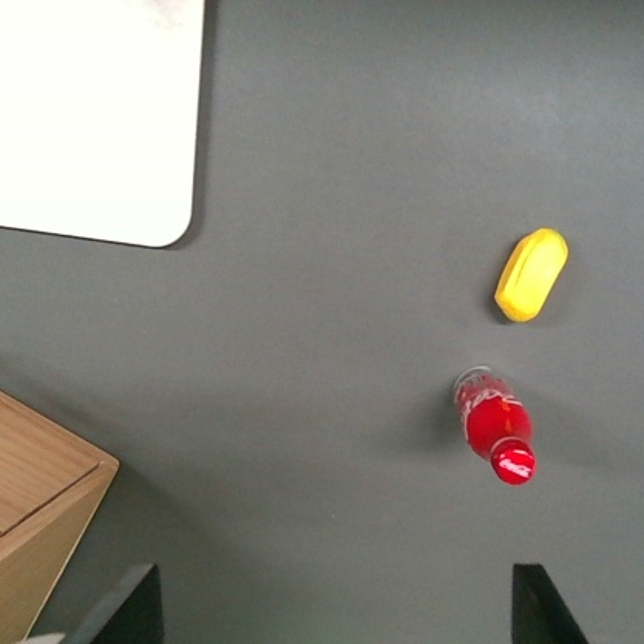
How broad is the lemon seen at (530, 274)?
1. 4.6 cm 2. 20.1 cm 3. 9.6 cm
1. 4.6 cm
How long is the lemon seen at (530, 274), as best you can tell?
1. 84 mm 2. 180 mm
1. 84 mm
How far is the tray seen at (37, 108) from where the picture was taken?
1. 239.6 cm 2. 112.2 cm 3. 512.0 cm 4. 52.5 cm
4. 52.5 cm
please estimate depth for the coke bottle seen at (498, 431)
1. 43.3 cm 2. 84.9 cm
1. 43.3 cm
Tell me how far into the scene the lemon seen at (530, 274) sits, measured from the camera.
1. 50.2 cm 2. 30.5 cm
1. 50.2 cm
